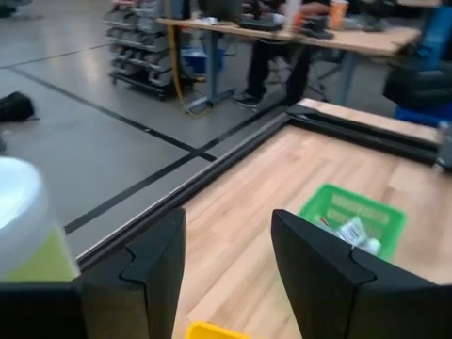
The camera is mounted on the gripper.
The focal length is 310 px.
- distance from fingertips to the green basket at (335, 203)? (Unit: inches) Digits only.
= 15.3
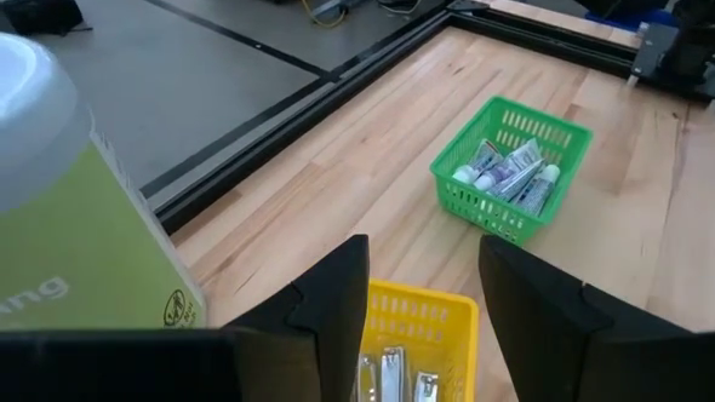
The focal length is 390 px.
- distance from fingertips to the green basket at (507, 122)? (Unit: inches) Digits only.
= 14.6
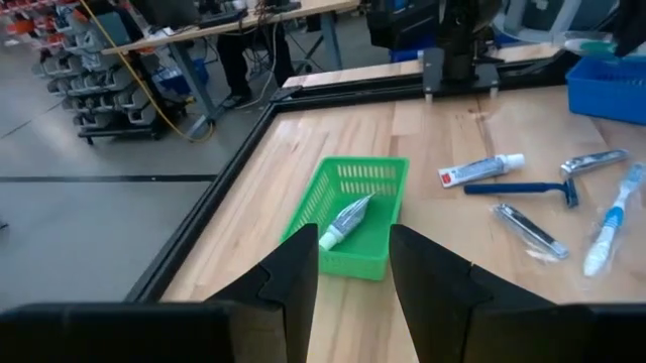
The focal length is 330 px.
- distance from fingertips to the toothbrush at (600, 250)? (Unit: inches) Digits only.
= 12.5
